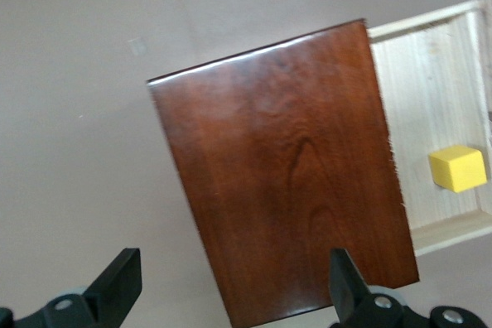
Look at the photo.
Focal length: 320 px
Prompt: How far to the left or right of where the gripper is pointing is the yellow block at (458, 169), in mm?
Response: right: 292 millimetres

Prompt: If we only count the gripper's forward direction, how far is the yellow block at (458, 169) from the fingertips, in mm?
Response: 281 millimetres

